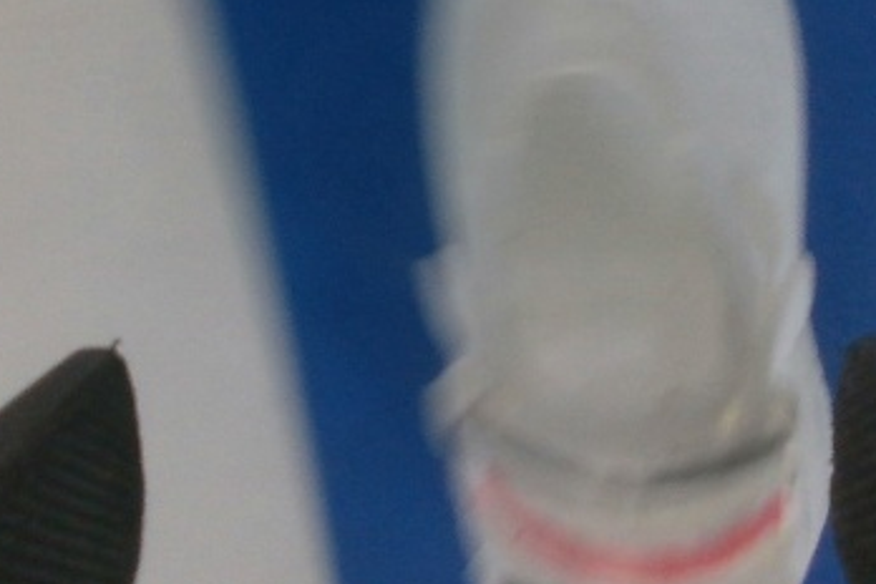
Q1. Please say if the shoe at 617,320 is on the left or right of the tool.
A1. right

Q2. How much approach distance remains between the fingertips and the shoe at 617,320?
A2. 72 mm

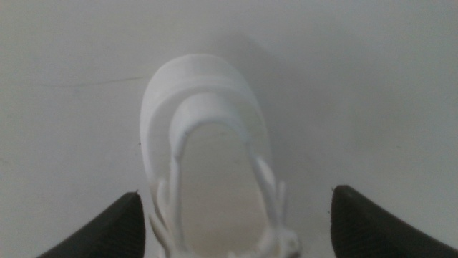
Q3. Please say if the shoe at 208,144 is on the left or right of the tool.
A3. left

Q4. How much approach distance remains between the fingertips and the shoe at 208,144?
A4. 18 mm

